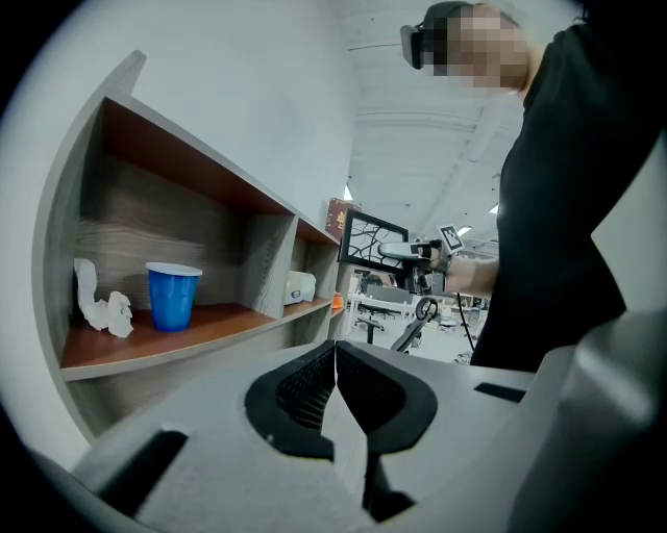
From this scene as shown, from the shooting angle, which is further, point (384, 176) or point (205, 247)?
point (384, 176)

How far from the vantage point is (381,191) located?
3.06 metres

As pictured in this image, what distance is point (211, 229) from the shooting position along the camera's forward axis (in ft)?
0.86

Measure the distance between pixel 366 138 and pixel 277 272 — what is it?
2.41 metres

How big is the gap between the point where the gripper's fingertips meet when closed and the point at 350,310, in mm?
3074

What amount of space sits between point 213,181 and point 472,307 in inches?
184.50

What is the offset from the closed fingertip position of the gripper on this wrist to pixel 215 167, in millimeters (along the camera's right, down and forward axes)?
(-147, -169, 33)

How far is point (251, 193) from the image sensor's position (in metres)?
0.22

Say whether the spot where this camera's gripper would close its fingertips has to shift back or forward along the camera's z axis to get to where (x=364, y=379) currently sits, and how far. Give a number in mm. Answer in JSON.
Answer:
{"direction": "back", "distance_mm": 34}

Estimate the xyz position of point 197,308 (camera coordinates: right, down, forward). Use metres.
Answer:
(-0.251, 0.083, 0.234)

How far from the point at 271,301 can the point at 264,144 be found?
40.0cm

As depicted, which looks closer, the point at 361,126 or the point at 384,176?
the point at 361,126

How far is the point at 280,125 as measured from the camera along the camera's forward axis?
37.1cm

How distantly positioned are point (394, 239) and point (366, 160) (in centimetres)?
259.3

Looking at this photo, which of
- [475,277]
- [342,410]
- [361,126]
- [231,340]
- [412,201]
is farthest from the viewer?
[412,201]

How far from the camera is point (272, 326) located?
0.895 feet

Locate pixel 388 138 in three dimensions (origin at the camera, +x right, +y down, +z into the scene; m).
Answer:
(0.757, -1.715, 1.745)

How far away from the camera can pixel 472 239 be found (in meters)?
3.71

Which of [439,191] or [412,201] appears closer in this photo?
[439,191]

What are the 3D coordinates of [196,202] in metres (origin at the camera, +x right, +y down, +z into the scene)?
(-0.248, -0.113, 0.223)

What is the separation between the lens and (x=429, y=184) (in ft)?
7.96

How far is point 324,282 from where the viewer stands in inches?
23.91

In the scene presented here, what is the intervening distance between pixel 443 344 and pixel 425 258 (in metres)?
3.37

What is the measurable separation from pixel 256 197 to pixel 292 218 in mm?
83

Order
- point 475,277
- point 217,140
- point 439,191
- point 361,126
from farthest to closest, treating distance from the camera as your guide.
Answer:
point 439,191
point 361,126
point 475,277
point 217,140

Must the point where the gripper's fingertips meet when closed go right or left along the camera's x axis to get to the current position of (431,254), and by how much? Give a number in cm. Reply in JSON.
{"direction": "right", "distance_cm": 19.7}

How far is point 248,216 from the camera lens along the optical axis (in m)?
0.34
